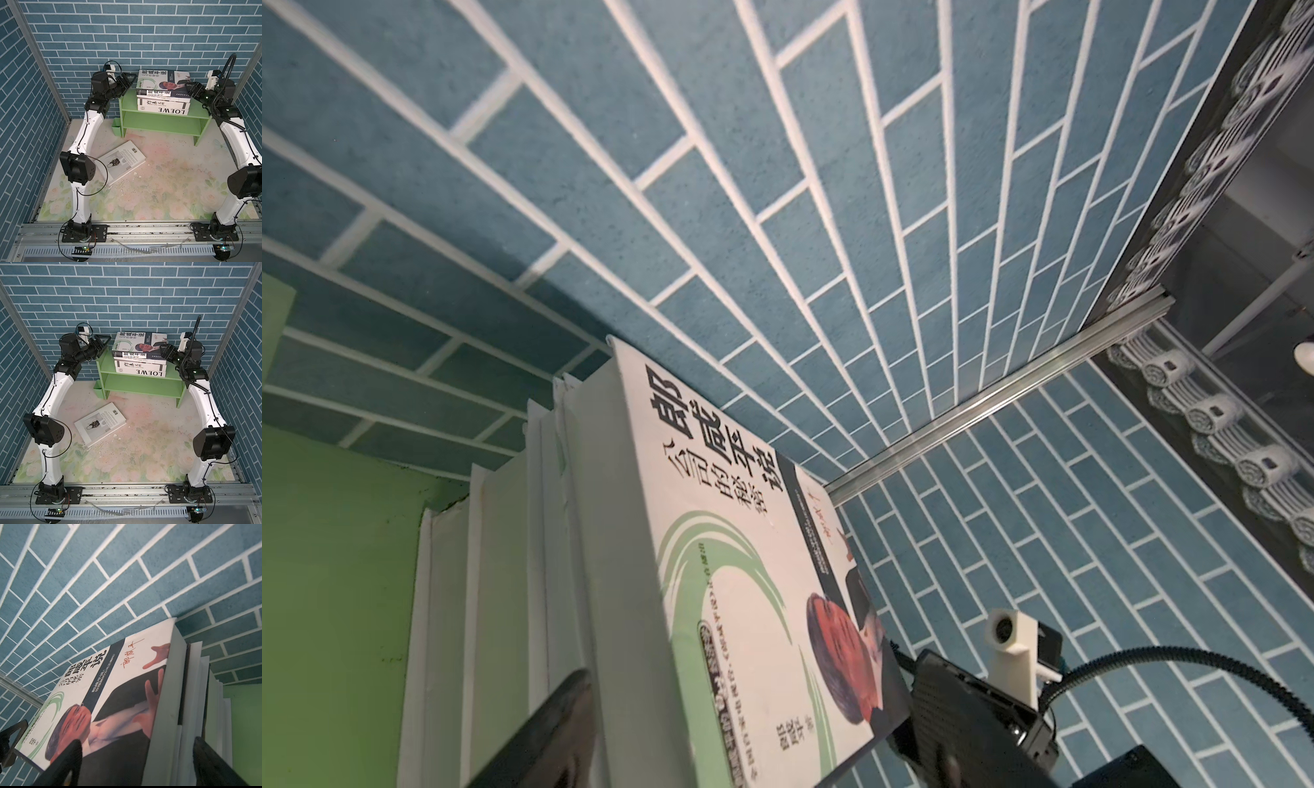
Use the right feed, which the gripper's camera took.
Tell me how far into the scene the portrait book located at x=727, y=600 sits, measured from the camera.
Approximately 168 mm.

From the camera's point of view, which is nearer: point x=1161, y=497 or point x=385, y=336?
Going with point x=385, y=336.

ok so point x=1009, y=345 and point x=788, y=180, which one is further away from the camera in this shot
That's point x=1009, y=345.

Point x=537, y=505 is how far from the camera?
About 180 mm from the camera.

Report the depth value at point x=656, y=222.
I'd say 244 mm.

